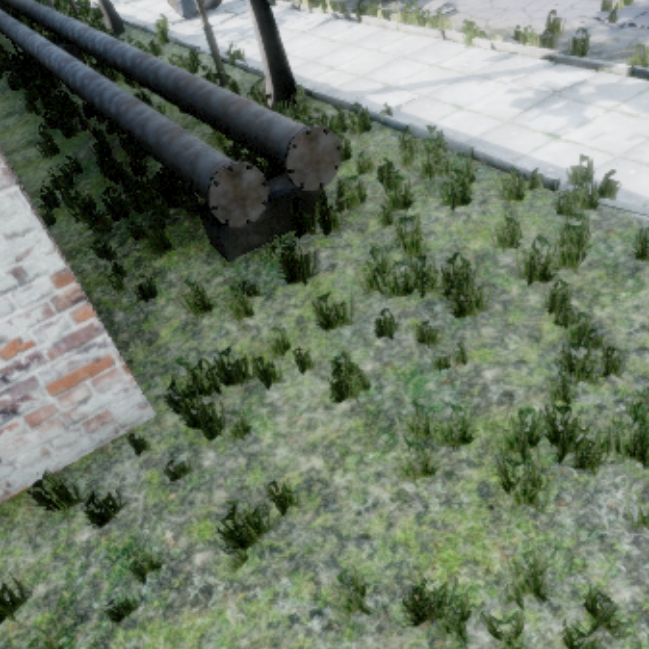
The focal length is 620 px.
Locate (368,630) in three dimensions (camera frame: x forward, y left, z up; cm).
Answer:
(399, -30, -210)

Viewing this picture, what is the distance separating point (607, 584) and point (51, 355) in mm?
4713

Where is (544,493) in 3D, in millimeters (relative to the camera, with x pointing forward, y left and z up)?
(4527, -1659, -1296)

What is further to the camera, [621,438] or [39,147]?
[39,147]

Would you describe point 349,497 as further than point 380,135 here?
No

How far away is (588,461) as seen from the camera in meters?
4.54

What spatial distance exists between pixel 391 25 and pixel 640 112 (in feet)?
23.5

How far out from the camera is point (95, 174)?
463 inches

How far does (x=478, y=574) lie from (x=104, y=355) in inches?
146

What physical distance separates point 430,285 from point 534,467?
2.77 m

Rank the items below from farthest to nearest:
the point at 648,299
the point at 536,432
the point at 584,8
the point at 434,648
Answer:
the point at 584,8 → the point at 648,299 → the point at 536,432 → the point at 434,648

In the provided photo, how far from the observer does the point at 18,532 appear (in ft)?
17.6

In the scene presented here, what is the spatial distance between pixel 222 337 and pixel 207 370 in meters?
0.86

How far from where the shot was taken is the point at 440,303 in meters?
6.58

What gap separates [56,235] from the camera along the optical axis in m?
10.1

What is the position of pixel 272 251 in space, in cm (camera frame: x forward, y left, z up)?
(797, 66, 88)

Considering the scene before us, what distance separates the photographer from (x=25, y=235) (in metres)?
4.85

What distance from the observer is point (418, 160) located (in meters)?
9.23

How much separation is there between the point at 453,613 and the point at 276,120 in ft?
20.7

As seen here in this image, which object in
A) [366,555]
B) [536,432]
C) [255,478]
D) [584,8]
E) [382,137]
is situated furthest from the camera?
[584,8]

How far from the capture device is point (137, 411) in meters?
6.06

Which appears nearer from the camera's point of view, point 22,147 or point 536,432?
point 536,432

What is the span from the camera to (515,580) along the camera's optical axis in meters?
3.82
